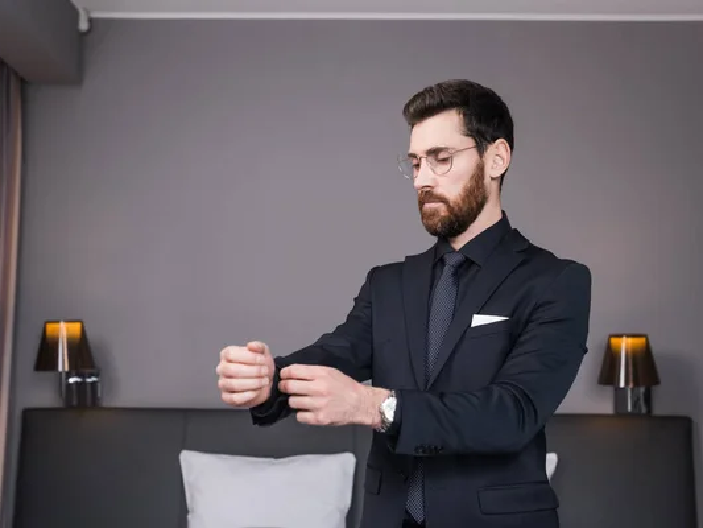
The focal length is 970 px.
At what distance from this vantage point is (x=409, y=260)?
77.0 inches

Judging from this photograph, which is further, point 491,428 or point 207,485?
point 207,485

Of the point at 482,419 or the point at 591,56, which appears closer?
the point at 482,419

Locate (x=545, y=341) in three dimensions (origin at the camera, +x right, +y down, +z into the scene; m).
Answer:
(0.33, 0.13, 1.68)

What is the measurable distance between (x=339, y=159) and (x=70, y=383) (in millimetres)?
1437

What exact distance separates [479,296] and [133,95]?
2.78m

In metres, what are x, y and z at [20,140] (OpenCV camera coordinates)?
(-1.38, -0.52, 4.07)

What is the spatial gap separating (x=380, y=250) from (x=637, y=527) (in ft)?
4.88

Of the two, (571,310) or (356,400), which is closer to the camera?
(356,400)

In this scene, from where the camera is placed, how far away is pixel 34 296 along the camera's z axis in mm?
4094

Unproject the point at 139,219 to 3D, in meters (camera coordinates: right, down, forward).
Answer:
(-0.90, -0.19, 4.12)

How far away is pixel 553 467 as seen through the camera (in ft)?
12.0

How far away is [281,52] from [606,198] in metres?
1.51

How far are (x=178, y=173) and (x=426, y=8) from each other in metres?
1.25

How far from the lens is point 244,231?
411 cm

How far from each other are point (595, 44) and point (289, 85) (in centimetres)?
132

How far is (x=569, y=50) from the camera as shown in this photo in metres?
4.15

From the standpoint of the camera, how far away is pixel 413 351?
1764 millimetres

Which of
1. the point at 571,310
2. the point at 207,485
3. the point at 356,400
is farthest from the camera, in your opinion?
the point at 207,485

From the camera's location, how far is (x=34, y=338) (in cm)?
408

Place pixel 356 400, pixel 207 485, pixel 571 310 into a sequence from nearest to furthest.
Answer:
pixel 356 400 → pixel 571 310 → pixel 207 485

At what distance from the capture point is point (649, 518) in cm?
371

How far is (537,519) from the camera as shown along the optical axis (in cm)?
165
